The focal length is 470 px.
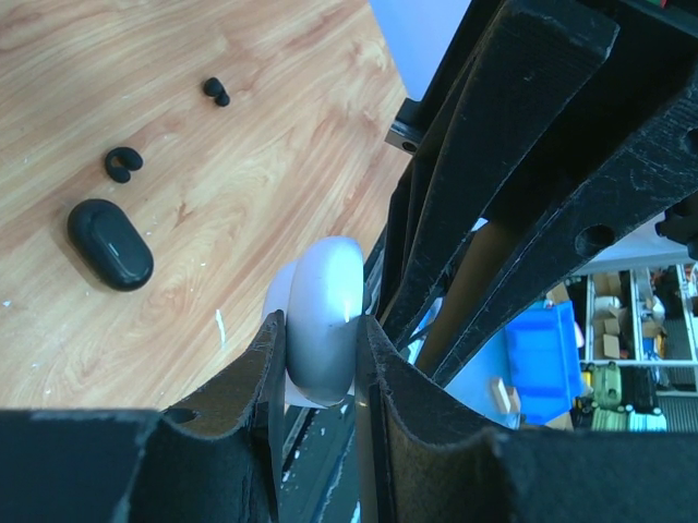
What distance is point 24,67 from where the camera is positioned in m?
0.289

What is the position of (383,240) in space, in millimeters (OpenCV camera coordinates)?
(46, -29, 646)

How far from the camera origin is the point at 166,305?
351 millimetres

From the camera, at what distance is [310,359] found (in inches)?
5.18

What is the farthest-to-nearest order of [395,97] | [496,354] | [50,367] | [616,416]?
1. [616,416]
2. [496,354]
3. [395,97]
4. [50,367]

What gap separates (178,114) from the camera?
385 millimetres

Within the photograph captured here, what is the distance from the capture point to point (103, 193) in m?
0.322

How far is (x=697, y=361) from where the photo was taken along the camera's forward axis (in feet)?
12.958

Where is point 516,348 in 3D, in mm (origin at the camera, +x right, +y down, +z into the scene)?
(352, 183, 1009)

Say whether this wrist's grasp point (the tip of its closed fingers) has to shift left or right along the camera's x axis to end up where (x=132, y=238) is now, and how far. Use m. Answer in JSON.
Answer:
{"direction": "left", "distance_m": 0.138}

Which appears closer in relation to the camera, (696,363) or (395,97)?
(395,97)

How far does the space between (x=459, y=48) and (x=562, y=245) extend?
0.065m

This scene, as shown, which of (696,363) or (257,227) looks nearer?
(257,227)

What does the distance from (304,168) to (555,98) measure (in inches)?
17.05

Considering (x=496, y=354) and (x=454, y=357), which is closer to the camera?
(x=454, y=357)

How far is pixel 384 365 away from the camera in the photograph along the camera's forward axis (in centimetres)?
10.2

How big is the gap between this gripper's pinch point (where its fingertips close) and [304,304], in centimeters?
1.5

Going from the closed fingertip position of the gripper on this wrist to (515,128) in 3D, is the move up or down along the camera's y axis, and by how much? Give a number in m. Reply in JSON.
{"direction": "up", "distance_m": 0.050}

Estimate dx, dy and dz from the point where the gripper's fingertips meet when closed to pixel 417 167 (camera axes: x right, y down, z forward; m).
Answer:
(0.031, -0.051, 0.014)

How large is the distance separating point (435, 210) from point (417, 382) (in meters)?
0.052

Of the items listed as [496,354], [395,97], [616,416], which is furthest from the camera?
[616,416]

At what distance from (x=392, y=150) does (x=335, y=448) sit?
42.4 cm

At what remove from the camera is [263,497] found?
8.2 cm

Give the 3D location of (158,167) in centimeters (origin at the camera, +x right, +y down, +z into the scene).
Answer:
(-14.9, -7.4, 36.3)

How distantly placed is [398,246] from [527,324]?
35.61 inches

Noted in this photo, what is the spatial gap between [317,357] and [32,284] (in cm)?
23.4

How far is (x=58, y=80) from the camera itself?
1.002ft
